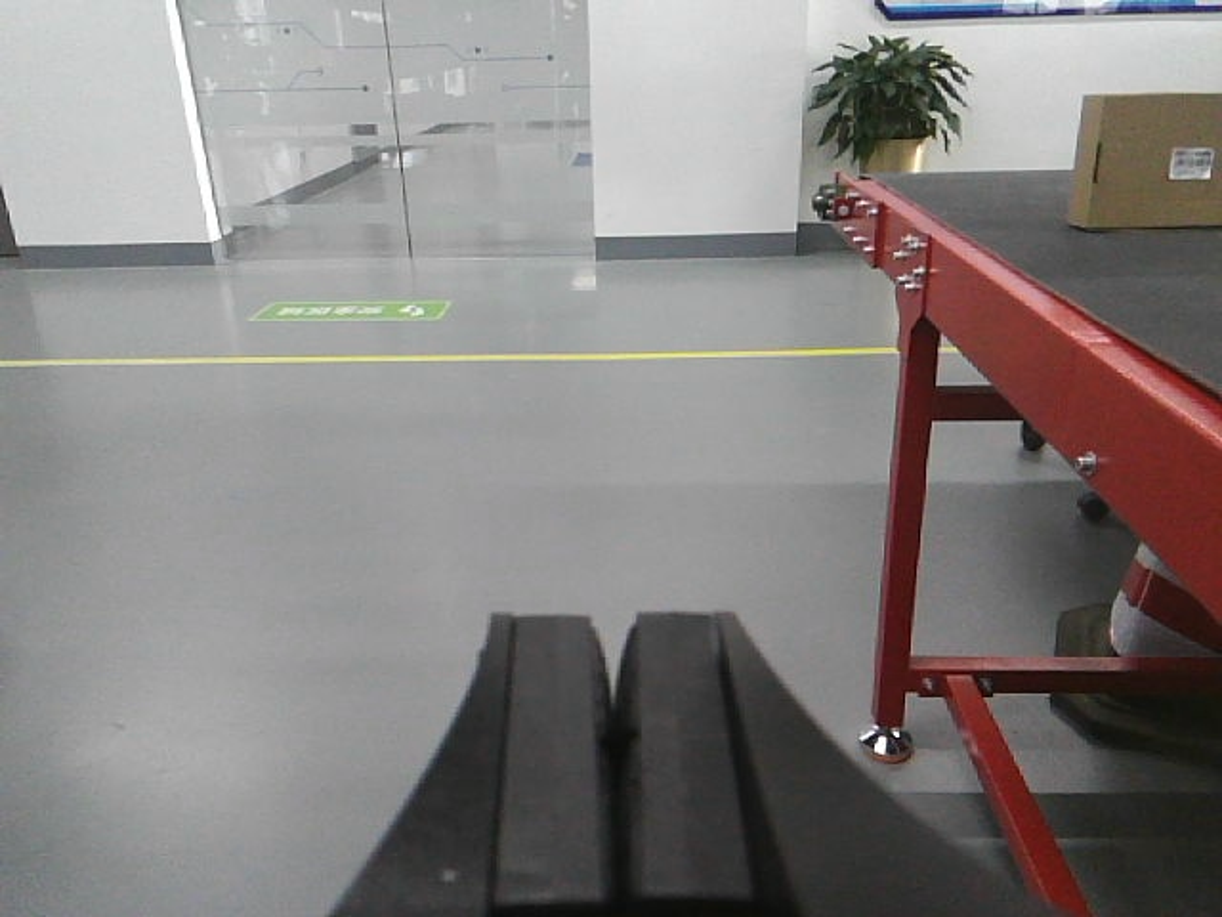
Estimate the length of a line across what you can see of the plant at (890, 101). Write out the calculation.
Real size ≈ 41.8 cm
Edge pixels: (890, 39), (890, 138)
Apparent size = 138 − 39 = 99 px
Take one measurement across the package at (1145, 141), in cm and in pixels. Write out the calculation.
Real size ≈ 15.4 cm
Edge pixels: (1145, 94), (1145, 226)
Apparent size = 226 − 94 = 132 px
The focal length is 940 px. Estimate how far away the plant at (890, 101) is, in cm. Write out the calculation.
Depth = focal length × real size ÷ apparent size = 940 × 41.8 ÷ 99 = 396.9 cm
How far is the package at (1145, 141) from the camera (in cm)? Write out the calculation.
Depth = focal length × real size ÷ apparent size = 940 × 15.4 ÷ 132 = 109.7 cm
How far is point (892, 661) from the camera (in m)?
1.33
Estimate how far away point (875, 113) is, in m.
3.98
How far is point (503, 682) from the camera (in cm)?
10.4
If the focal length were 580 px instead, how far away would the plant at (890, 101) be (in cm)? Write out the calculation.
Depth = focal length × real size ÷ apparent size = 580 × 41.8 ÷ 99 = 244.9 cm
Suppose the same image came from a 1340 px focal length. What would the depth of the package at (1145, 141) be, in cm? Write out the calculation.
Depth = focal length × real size ÷ apparent size = 1340 × 15.4 ÷ 132 = 156.3 cm
